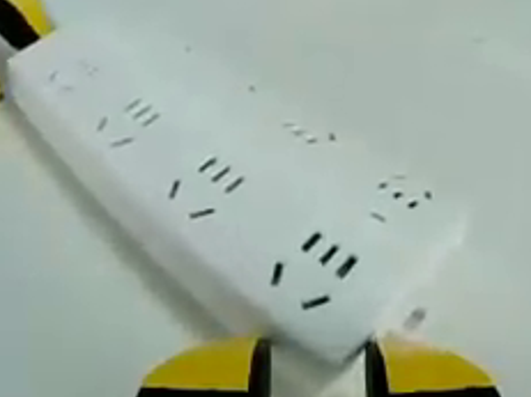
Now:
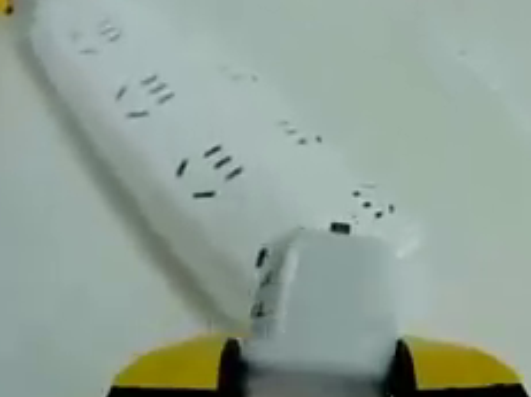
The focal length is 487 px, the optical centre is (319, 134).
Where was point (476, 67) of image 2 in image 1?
[492, 50]
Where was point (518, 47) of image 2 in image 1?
[530, 25]
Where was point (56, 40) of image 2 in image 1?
[32, 85]
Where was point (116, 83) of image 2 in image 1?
[97, 115]
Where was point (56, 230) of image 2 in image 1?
[49, 281]
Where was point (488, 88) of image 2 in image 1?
[508, 67]
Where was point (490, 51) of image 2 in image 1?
[502, 33]
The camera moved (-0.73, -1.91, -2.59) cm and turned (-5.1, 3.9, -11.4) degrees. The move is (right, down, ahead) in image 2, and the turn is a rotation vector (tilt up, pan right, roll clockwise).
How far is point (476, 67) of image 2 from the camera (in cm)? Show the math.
Same point in image 1: (492, 50)
Lens distortion: too large to triangulate
Depth by eye ≈ 42.7 cm
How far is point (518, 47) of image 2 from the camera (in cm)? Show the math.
Same point in image 1: (530, 25)
Lens distortion: too large to triangulate
Depth by eye ≈ 53.2 cm
